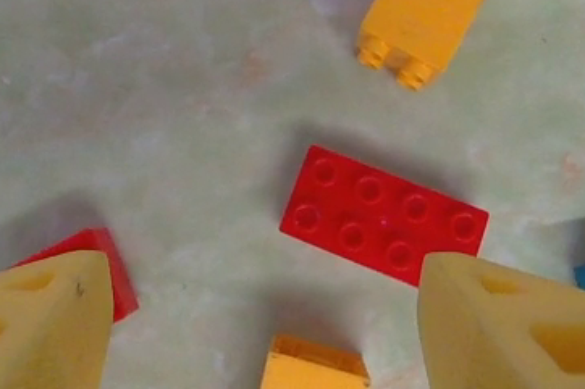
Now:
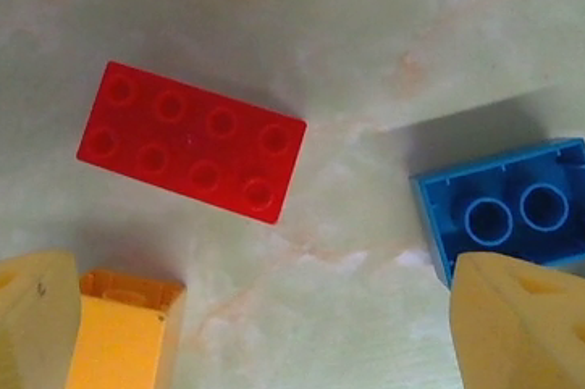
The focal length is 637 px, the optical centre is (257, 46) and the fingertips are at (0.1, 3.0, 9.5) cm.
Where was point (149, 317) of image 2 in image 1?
[354, 382]
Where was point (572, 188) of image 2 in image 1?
out of view
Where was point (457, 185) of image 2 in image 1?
out of view
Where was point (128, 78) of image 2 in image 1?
[333, 162]
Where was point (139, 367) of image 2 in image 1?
out of view
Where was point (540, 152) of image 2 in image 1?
out of view
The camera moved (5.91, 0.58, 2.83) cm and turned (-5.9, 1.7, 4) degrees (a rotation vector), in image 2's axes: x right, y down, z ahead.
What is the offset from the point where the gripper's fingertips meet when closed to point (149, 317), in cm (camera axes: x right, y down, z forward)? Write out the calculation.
In image 1: (354, 382)
Lens distortion: small
Corrected for the turn = (354, 382) rotated by (5.9, -1.7, -4) degrees = (351, 295)
Disparity in x = 351 - 149 = 202 px
Pixels from centre = 351 - 257 = 94 px
Depth = (focal length * move right - pixels from centre * move ahead) / disparity = (637 * 5.91 - 94 * 2.83) / 202 = (3764.67 - 266.02) / 202 = 3498.65 / 202 = 17.3 cm
Right of the camera = (x - centre x) * depth / focal length = (149 - 257) * 17.3 / 637 = -2.9 cm
Down from the camera = (y - centre y) * depth / focal length = (317 - 46) * 17.3 / 637 = 7.4 cm
From the fingertips = (right, down, depth) - fingertips = (-2.9, 7.4, 17.3) - (0.1, 3.0, 9.5) = (-3.0, 4.4, 7.8) cm
If I closed now, would that point be between the fingertips? no
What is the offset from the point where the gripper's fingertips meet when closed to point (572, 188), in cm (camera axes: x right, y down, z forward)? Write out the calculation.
In image 1: out of view, so can't triangulate
Depth ~ 18.4 cm
Right of the camera = (x - centre x) * depth / focal length = (572 - 257) * 18.4 / 637 = 9.1 cm
Down from the camera = (y - centre y) * depth / focal length = (188 - 46) * 18.4 / 637 = 4.1 cm
From the fingertips = (right, down, depth) - fingertips = (9.1, 4.1, 18.4) - (0.1, 3.0, 9.5) = (9.0, 1.1, 8.9) cm
If I closed now, would that point be between the fingertips? no
